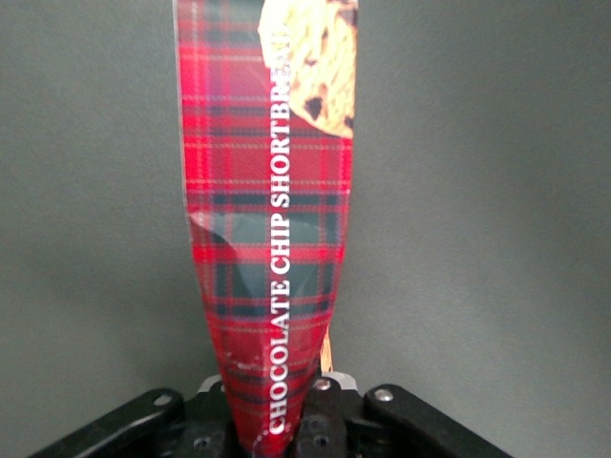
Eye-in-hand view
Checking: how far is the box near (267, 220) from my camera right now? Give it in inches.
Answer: 3 inches
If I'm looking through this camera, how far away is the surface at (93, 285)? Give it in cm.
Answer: 18 centimeters
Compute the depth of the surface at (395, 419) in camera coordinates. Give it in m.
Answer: 0.10 meters
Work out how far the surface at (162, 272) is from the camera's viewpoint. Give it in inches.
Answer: 7 inches
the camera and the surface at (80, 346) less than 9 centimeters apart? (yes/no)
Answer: No
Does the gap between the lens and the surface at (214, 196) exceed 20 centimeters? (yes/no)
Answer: No
